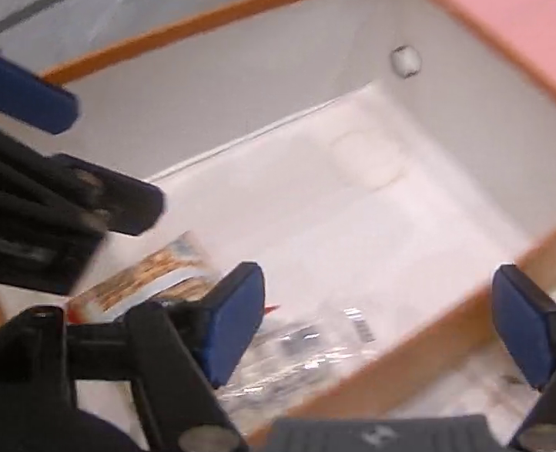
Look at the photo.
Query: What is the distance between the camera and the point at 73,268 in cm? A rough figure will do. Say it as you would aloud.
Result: twelve centimetres
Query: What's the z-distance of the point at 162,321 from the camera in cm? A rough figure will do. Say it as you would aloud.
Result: nine centimetres
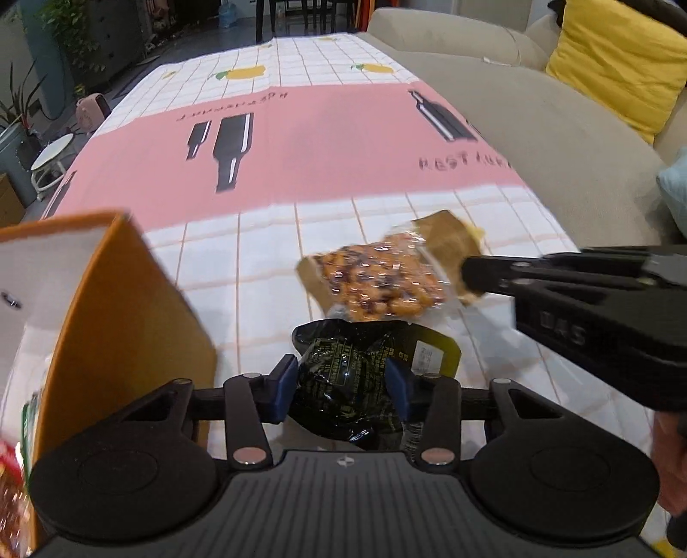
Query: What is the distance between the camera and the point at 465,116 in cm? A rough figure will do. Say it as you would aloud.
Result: thirty-nine centimetres
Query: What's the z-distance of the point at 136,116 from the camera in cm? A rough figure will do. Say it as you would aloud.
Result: forty centimetres
